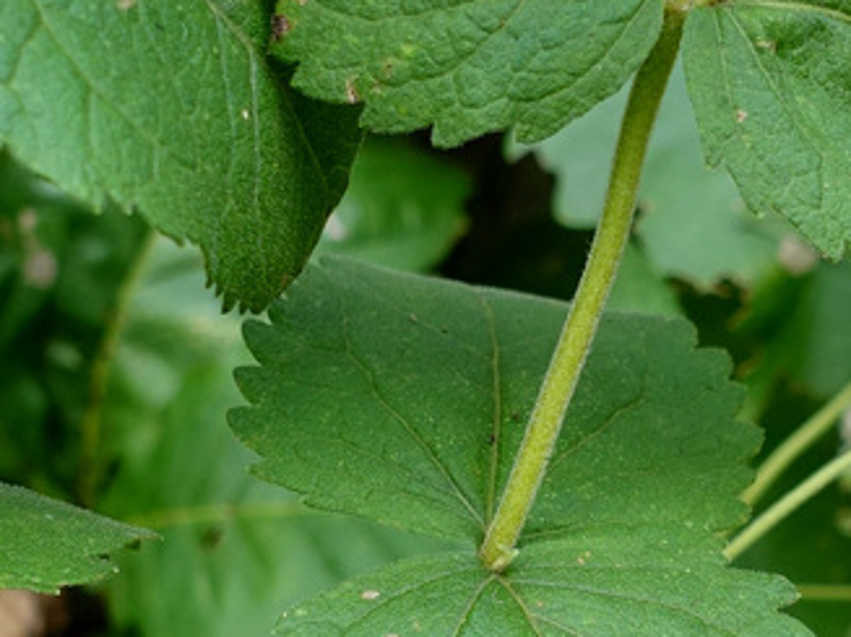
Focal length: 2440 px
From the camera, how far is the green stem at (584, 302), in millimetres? Its depth is about 313 mm.
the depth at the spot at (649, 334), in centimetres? Maybe 37 cm.
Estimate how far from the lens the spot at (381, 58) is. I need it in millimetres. Approximately 301 mm.
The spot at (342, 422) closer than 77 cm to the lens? yes
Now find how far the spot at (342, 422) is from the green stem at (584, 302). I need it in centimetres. I get 4 cm.
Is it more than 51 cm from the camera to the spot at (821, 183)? no
